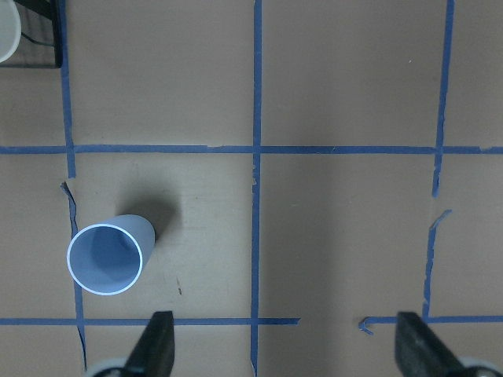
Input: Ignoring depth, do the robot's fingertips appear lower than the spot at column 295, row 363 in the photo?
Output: No.
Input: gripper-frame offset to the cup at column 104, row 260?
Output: Left 19.5 centimetres / down 6.0 centimetres / forward 27.6 centimetres.
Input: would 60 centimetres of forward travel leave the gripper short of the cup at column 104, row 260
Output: No.
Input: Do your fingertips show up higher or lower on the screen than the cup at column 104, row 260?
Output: Lower.
